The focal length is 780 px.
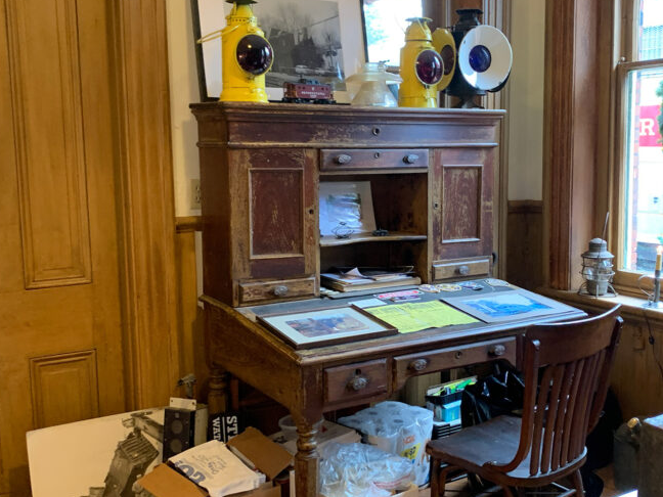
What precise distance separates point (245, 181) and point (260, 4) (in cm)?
80

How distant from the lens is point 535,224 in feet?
11.8

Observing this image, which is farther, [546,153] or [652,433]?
[546,153]

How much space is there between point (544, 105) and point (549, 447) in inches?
68.2

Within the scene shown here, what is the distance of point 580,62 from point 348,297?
58.9 inches

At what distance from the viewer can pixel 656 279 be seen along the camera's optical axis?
10.1 feet

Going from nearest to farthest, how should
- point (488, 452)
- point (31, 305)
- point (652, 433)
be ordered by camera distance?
point (652, 433) → point (488, 452) → point (31, 305)

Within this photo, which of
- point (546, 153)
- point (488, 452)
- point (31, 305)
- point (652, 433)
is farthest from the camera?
point (546, 153)

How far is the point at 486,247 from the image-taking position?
3085 mm

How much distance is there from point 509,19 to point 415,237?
122 cm

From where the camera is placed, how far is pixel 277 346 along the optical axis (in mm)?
2372

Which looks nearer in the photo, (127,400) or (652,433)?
(652,433)

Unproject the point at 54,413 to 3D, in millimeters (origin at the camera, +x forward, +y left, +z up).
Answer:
(2975, 1017, -611)

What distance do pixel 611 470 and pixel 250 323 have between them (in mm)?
1673

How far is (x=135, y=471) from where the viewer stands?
294cm

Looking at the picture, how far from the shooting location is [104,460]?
2907 mm

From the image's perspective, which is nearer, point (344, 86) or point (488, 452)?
point (488, 452)

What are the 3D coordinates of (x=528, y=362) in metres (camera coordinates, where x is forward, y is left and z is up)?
(2.14, -0.55, -0.32)

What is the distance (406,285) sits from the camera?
2933mm

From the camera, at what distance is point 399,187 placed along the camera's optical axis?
3.10 meters

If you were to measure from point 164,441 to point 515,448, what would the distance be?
4.31 ft

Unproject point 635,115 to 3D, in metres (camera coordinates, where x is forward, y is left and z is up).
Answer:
(3.26, -1.30, 0.57)

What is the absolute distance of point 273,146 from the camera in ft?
8.56
